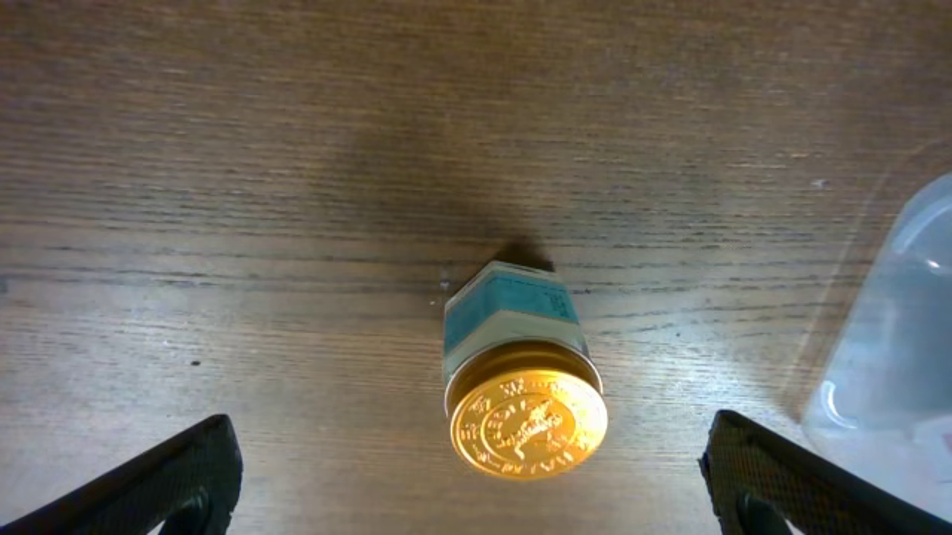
Any idea how wide the container at (524, 403) is? [cm]
approximately 3.6 centimeters
How long is the container at (524, 403) in actual size? [cm]
approximately 6.1 centimeters
How far is the container at (524, 403) from me, looking through this camera? [cm]
approximately 11.2 centimeters
